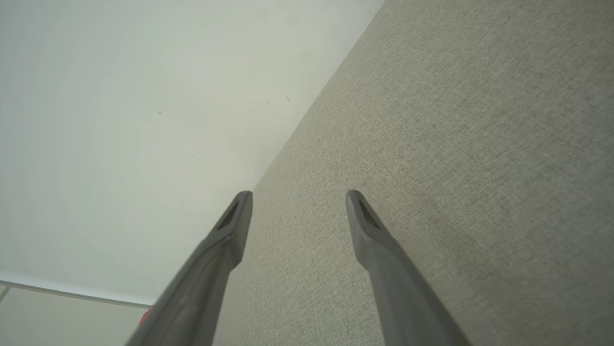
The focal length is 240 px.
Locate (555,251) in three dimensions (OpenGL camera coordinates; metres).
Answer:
(0.113, -0.036, -0.100)

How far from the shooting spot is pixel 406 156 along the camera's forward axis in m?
0.180

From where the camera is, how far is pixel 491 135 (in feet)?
0.448

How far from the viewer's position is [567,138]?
10.8cm

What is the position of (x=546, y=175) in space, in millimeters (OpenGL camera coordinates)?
(119, -1, -111)

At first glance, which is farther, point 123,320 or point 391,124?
point 123,320

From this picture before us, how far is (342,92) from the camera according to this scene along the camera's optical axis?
1.021 feet

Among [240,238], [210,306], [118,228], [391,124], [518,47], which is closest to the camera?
[210,306]

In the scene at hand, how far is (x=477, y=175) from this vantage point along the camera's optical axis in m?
0.136

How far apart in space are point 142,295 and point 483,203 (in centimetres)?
123.8

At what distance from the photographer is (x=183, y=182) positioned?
26.01 inches

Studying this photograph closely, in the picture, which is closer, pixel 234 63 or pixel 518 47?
pixel 518 47

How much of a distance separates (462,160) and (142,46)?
0.583 m

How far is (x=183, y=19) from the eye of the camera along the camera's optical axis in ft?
1.447

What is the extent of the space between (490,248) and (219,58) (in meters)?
0.538

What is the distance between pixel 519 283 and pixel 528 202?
0.130 ft

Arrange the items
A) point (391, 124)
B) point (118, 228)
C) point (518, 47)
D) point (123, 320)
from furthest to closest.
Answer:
point (123, 320) → point (118, 228) → point (391, 124) → point (518, 47)

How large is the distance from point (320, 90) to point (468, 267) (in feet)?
1.625

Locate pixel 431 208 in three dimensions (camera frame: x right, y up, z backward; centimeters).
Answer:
(8.1, -2.3, -15.1)

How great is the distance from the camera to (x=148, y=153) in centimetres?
59.5

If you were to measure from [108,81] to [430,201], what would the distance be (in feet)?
2.104

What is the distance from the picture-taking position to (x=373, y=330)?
0.504 ft

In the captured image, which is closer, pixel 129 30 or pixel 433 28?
pixel 433 28
